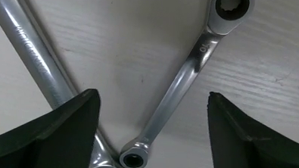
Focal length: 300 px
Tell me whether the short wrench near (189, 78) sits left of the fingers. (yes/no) no
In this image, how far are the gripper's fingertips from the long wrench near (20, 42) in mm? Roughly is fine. Approximately 75 mm.
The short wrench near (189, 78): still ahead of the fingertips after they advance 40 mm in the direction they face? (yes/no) no
